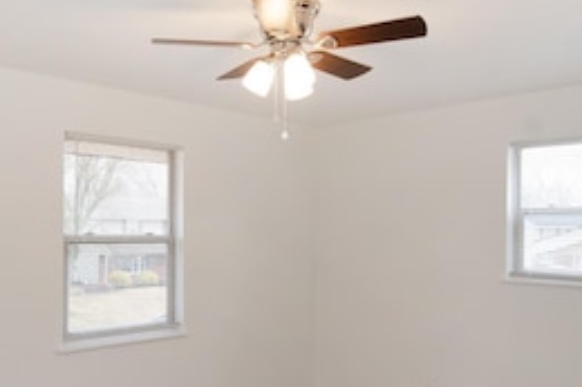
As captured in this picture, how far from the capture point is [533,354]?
386 cm

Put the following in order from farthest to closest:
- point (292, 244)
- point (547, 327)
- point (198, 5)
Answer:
point (292, 244) → point (547, 327) → point (198, 5)

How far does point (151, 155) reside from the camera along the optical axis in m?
3.92

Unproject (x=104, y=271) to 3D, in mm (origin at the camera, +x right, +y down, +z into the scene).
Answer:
(-1252, 521, 3622)

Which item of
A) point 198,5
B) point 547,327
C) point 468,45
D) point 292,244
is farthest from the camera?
point 292,244

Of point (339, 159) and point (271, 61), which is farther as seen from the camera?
point (339, 159)

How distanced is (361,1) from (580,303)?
2480 millimetres

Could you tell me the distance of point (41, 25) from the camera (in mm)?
2442

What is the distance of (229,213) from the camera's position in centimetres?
430

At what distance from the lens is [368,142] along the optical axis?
466 cm

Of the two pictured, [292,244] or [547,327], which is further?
[292,244]

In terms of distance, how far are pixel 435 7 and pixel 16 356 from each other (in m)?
2.75

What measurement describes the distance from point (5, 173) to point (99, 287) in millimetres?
993

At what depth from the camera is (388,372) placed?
4.49 metres

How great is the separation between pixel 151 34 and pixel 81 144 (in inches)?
48.0

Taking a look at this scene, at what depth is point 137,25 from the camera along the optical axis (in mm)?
2466

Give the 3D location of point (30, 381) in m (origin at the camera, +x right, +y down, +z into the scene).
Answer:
(-1.52, 1.09, 3.07)

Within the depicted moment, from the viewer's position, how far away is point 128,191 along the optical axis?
3771 millimetres

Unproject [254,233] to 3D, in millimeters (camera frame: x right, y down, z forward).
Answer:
(-322, 325, 4473)

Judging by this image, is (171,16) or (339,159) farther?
(339,159)

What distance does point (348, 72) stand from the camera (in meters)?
2.42

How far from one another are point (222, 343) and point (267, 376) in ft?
1.88

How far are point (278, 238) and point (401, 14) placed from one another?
2.53 meters
